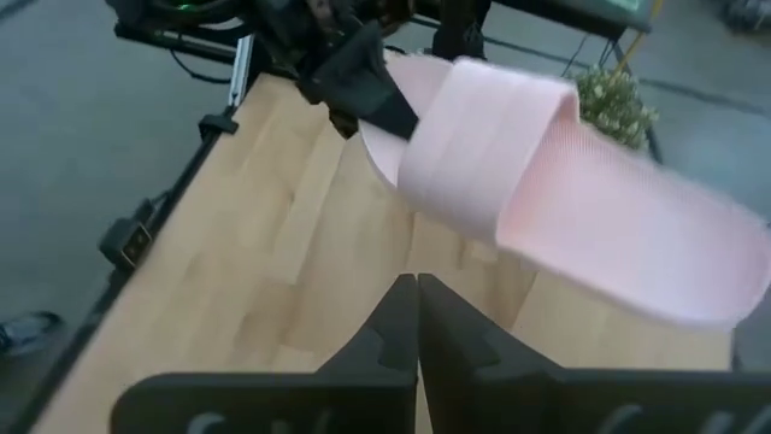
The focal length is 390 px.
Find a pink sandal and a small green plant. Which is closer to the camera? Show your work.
Pink sandal: pixel (504, 168), depth ≈ 20.7 cm
Small green plant: pixel (614, 110), depth ≈ 51.6 cm
Depths: 20.7 < 51.6
Closer: pink sandal
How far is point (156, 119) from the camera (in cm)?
181.2
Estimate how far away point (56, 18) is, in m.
2.123
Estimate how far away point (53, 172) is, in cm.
156.4
